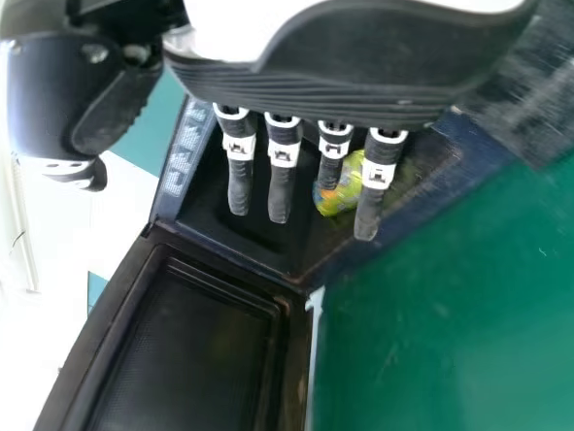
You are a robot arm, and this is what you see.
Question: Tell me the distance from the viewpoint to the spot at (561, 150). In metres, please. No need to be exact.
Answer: 0.20 m

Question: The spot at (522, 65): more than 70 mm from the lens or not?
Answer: Yes

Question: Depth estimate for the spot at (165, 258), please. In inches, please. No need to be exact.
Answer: 18 in

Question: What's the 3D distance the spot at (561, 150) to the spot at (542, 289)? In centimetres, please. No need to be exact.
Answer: 10 cm

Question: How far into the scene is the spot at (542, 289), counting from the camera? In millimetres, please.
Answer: 192 mm

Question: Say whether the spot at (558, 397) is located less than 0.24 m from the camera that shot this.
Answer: Yes

